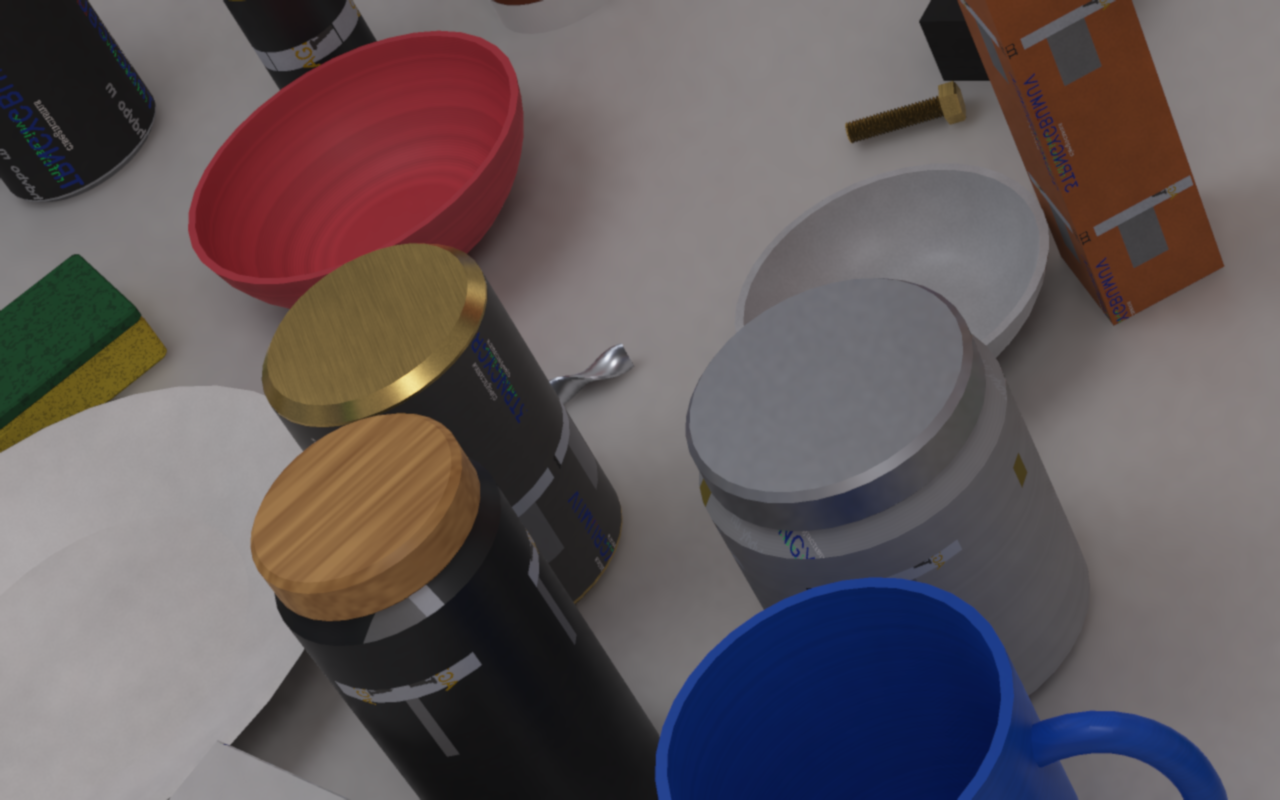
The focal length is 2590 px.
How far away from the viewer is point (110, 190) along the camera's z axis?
1097 millimetres

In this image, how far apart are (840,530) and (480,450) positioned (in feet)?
0.464

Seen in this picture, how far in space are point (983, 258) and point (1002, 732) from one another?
0.927 feet

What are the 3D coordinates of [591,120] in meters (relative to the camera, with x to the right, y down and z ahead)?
(-0.019, -0.107, 0.990)

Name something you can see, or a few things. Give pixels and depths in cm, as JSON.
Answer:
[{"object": "jar", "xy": [446, 622], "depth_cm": 65.7}, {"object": "bolt", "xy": [911, 114], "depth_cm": 89.9}]

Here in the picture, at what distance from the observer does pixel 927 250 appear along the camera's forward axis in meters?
0.847

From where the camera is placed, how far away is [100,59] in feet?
3.558

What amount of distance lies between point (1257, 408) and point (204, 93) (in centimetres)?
54.0

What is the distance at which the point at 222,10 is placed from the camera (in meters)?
1.167

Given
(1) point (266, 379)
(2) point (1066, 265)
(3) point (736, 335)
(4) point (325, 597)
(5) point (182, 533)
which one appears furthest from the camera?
(5) point (182, 533)

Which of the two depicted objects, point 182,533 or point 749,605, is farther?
point 182,533

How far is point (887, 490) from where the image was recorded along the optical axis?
0.649 metres

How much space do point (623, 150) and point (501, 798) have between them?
0.337 m

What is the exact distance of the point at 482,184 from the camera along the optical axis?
0.914 meters

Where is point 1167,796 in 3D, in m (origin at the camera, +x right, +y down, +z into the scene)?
(0.137, 0.103, 0.671)

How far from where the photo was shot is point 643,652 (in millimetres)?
782

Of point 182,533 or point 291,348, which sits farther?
point 182,533

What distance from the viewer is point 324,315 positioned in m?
0.775
